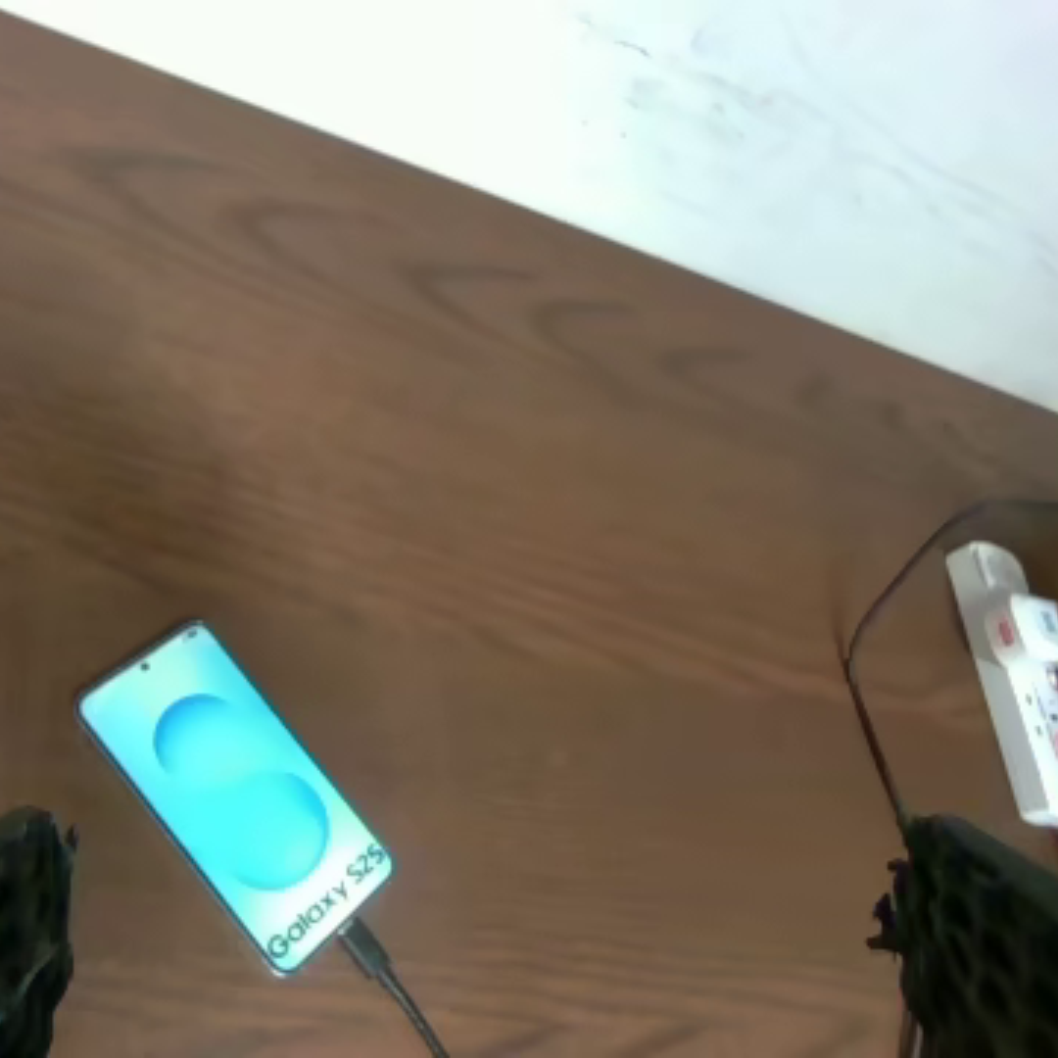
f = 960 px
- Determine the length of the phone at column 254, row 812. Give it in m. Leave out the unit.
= 0.144
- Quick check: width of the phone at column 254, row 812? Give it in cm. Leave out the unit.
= 6.7
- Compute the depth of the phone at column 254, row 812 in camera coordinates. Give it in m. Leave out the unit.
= 0.408
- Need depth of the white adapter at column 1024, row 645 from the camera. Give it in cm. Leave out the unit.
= 65.0
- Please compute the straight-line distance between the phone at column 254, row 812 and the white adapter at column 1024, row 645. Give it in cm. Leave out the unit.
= 52.9
